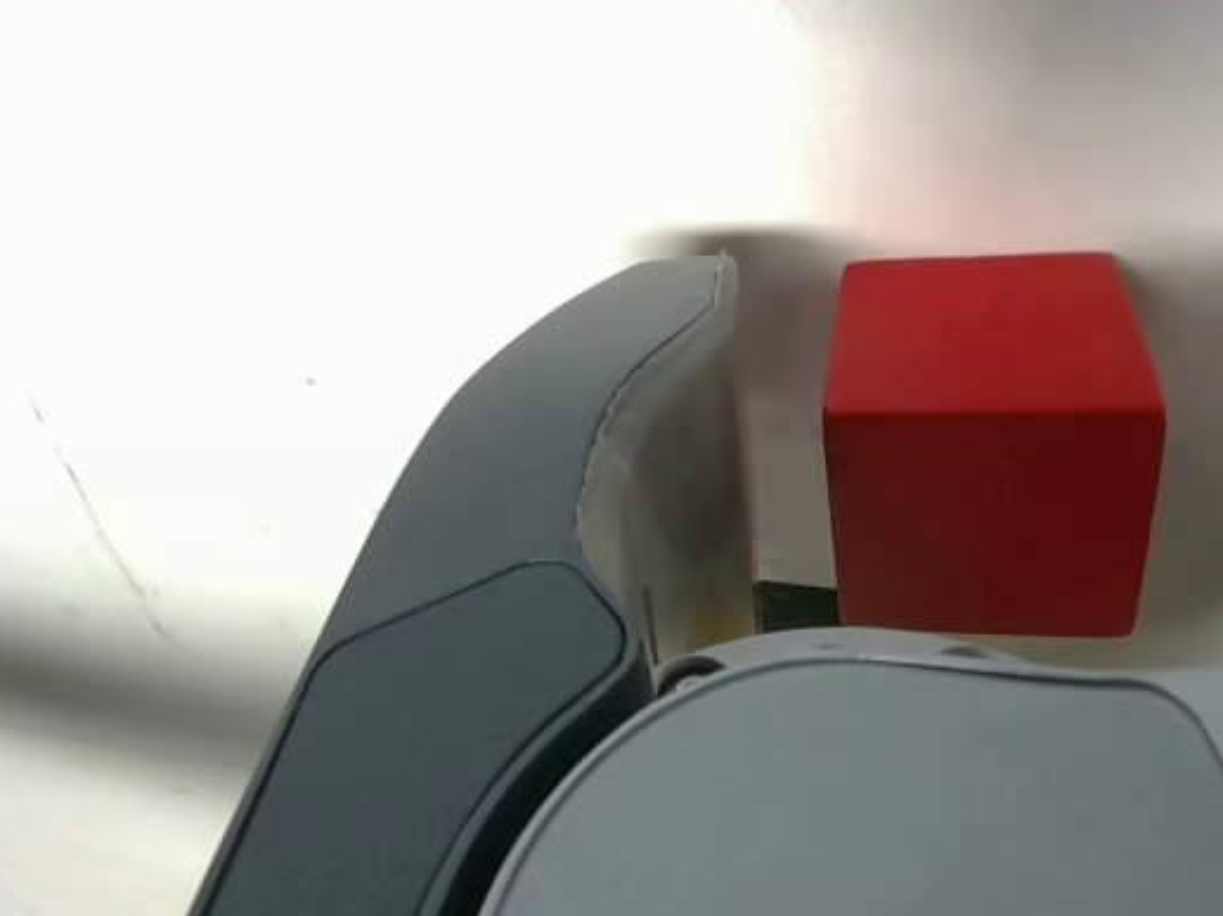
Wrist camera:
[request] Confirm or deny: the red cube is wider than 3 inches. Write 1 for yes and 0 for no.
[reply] 0
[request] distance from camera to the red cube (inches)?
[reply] 4.2
